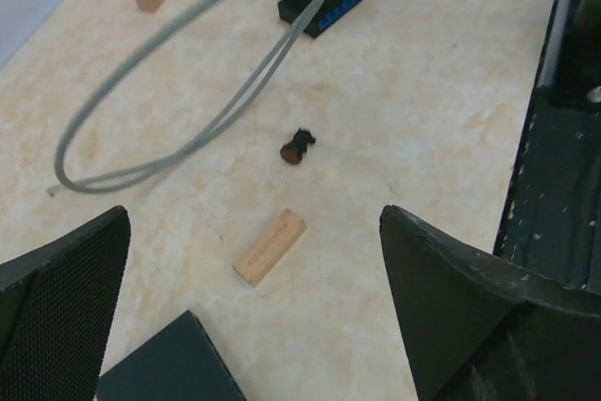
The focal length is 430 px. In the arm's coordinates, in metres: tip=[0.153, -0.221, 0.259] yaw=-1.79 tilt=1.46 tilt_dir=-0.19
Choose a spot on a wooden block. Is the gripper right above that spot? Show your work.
Wooden block: pixel (284, 231)
Where the gripper would land: (333, 348)
Gap right in the picture ≈ -0.033 m
Gap up in the picture ≈ 0.099 m
Picture right, in the arm's axes = (cos(yaw), sin(yaw)) = (cos(-1.79), sin(-1.79)) = (-0.217, -0.976)
Picture up, in the arm's axes = (-sin(yaw), cos(yaw)) = (0.976, -0.217)
Move = gap right × picture right + gap up × picture up = -0.033 × (-0.217, -0.976) + 0.099 × (0.976, -0.217) = (0.104, 0.011) m
Target = tip + move = (0.153, -0.221) + (0.104, 0.011) = (0.257, -0.210) m
Distance to move = √(0.104² + 0.011²) = 0.105 m
Lined up (within 0.02 m)? 0.105 ≥ 0.02, so no
